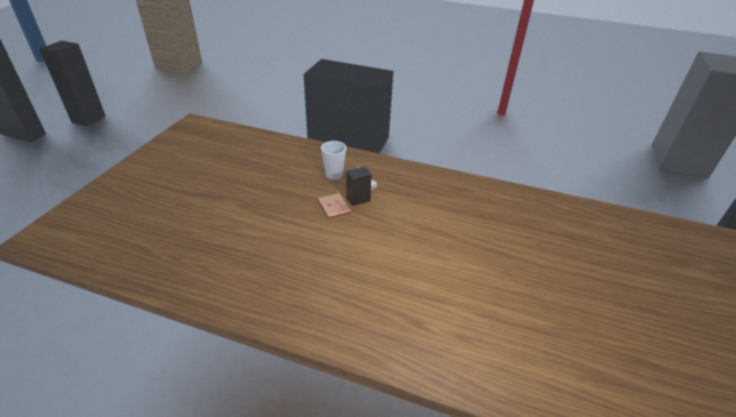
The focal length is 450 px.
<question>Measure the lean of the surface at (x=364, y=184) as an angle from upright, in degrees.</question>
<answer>0°</answer>
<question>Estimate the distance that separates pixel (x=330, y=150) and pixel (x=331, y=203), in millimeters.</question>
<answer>175 mm</answer>
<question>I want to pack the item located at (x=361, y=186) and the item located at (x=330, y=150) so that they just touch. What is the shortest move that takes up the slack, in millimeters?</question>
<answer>79 mm</answer>
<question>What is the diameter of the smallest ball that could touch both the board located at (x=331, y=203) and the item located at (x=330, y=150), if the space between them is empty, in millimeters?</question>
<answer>72 mm</answer>
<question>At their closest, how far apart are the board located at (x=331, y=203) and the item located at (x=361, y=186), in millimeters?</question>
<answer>13 mm</answer>
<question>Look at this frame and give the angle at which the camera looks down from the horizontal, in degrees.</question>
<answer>39°</answer>
